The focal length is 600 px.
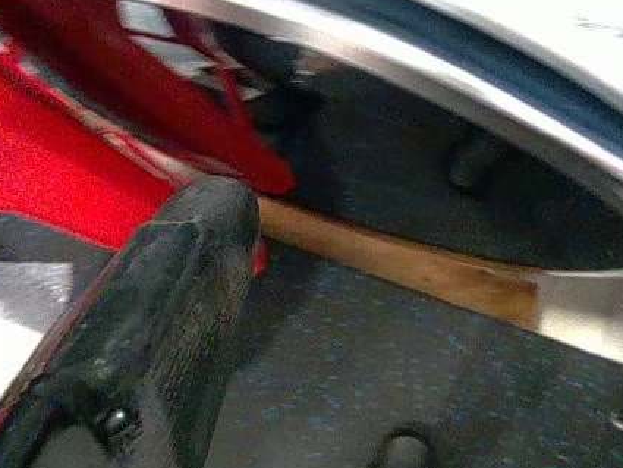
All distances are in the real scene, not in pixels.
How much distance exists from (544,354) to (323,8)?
0.56 metres

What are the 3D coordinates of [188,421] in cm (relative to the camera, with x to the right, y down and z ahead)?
(-1.4, 2.1, 7.0)

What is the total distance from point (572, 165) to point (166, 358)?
176mm

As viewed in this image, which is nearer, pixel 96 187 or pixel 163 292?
pixel 163 292

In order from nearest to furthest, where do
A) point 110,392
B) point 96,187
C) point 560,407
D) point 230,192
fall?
point 110,392
point 230,192
point 96,187
point 560,407

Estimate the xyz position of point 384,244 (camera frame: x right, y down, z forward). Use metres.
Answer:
(0.095, 0.013, 0.746)

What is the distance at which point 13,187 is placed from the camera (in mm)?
353

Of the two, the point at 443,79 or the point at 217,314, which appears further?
the point at 443,79

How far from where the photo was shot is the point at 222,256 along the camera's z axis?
0.251 ft

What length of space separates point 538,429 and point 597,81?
54.7 cm

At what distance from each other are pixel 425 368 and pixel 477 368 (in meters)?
0.06

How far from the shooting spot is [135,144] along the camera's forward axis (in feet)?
1.91

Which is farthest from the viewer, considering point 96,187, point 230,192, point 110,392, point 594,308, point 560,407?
point 594,308

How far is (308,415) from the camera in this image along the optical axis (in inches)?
26.01

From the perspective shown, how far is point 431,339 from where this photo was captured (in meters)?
0.66

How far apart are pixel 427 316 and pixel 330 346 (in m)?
0.11

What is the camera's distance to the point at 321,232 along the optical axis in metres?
0.76

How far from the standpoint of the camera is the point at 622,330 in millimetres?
753

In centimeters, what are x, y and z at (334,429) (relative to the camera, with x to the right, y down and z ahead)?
(2.7, 21.1, 65.5)

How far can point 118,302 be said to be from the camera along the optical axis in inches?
2.49

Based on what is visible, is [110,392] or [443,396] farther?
[443,396]

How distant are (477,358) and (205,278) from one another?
2.040ft

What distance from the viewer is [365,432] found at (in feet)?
2.14
